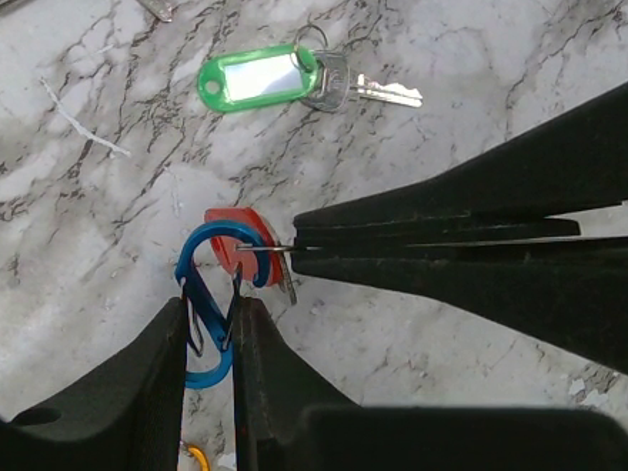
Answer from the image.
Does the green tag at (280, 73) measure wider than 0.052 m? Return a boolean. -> false
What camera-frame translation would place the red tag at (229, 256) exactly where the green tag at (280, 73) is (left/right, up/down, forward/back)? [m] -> right: 0.02, up: 0.07 and forward: 0.07
